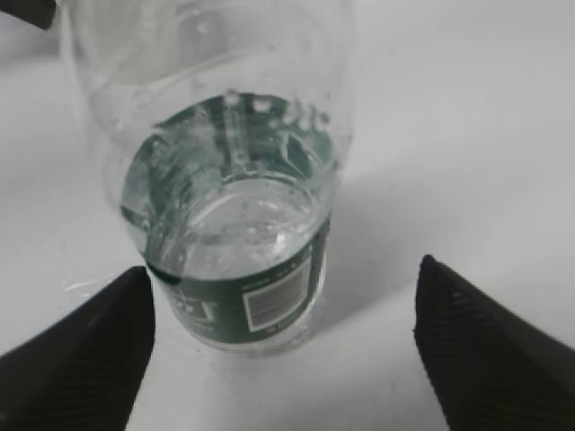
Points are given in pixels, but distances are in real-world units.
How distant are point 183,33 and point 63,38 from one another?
0.079 meters

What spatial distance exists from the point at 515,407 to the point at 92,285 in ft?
0.554

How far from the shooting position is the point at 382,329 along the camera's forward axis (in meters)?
0.180

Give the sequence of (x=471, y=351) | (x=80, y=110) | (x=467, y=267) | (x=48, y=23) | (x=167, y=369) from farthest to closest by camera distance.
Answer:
(x=48, y=23) > (x=80, y=110) > (x=467, y=267) > (x=167, y=369) > (x=471, y=351)

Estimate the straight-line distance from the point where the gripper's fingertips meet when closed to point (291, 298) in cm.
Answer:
1.6

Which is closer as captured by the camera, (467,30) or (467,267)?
(467,267)

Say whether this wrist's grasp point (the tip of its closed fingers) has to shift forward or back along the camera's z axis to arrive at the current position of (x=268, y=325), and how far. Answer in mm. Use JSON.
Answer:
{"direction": "forward", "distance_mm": 22}

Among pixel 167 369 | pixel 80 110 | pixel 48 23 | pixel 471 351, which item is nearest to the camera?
pixel 471 351

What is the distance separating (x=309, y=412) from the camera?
0.162 metres

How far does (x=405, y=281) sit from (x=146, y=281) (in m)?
0.118

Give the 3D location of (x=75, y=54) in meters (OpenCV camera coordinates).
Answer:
(-0.137, -0.093, 0.285)

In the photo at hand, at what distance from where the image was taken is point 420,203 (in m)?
0.217

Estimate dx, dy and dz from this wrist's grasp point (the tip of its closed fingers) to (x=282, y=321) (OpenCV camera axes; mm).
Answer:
(-1, 16, 26)

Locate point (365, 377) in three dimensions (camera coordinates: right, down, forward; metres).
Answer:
(0.029, 0.068, 0.170)

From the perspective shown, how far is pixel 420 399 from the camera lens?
0.165 m

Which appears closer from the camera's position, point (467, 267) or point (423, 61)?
point (467, 267)

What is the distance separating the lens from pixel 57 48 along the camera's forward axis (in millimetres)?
288

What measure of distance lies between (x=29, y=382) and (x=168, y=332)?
11.4cm

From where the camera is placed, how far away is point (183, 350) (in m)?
0.175

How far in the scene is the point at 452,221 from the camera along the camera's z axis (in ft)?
0.692

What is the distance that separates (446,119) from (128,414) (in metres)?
0.217

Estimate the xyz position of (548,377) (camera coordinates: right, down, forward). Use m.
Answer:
(0.040, 0.028, 0.068)

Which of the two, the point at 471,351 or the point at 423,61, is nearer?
the point at 471,351

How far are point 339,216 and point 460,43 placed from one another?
0.165m

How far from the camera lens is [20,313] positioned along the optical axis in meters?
0.183

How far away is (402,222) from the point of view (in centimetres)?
21.1

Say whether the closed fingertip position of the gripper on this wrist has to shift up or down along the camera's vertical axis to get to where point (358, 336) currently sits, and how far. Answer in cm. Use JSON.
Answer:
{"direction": "down", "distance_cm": 3.0}
